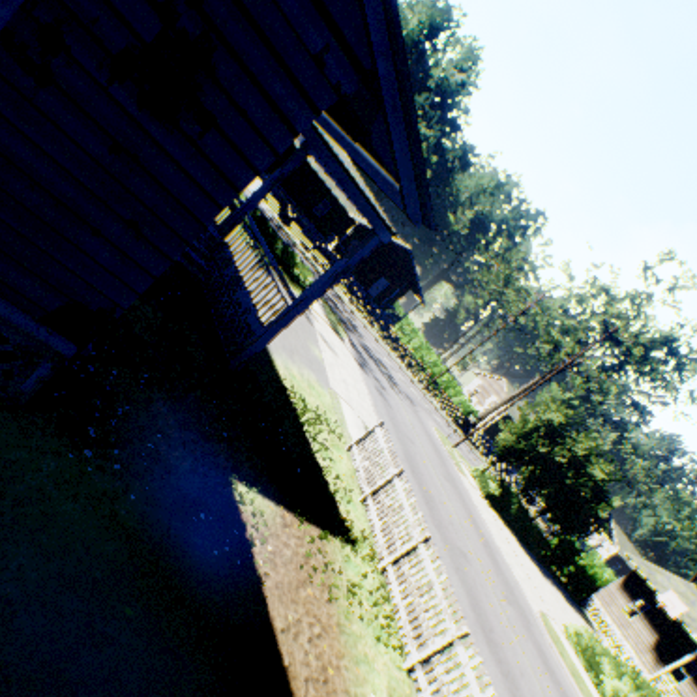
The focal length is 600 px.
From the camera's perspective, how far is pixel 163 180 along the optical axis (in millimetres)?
5453

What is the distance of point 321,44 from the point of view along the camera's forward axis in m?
5.35

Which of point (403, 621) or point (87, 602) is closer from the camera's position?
point (87, 602)

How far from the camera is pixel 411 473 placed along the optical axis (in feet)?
72.1

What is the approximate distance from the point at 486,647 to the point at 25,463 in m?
12.9

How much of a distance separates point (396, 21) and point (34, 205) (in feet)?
10.6

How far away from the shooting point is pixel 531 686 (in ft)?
50.6

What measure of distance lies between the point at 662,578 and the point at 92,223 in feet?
147

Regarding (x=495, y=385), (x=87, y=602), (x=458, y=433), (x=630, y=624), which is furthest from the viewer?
(x=495, y=385)

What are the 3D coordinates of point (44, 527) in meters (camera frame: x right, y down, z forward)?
(-2.84, 1.67, 5.19)

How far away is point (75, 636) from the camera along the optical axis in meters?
4.59

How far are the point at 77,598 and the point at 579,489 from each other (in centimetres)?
3876

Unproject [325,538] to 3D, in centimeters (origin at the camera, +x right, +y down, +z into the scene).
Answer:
(-44, 356, 1068)

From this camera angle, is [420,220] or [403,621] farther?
[403,621]

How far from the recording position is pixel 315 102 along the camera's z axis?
559 cm

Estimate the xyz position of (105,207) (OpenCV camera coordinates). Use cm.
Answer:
(-215, -120, 538)

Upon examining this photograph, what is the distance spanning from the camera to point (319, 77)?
18.0 feet

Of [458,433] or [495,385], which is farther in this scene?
[495,385]

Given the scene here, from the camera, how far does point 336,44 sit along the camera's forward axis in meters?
5.40

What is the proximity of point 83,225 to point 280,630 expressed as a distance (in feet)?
17.3

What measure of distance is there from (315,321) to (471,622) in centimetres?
1612

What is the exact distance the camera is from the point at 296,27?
5219 mm

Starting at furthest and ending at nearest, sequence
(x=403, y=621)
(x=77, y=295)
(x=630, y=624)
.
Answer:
(x=630, y=624), (x=403, y=621), (x=77, y=295)
